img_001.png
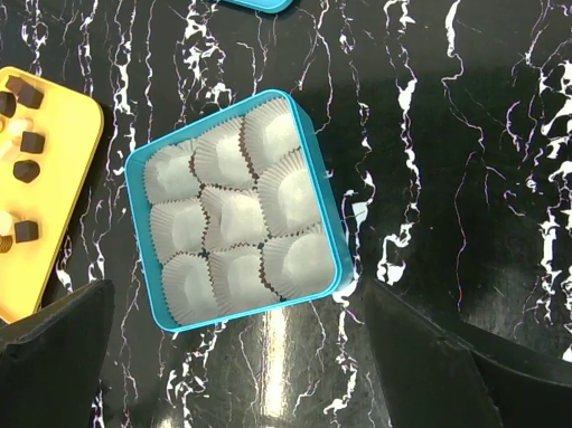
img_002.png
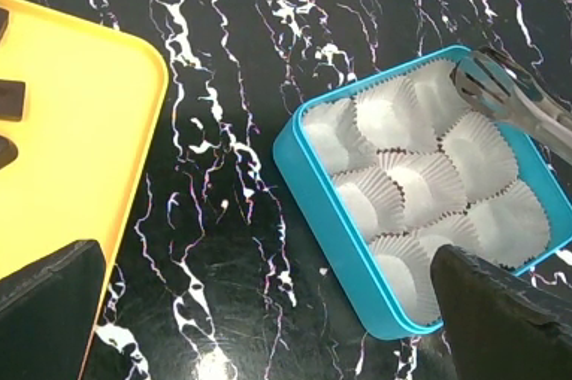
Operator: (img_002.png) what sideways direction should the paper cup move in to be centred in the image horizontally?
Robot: Left
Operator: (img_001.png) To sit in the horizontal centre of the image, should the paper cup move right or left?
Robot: Right
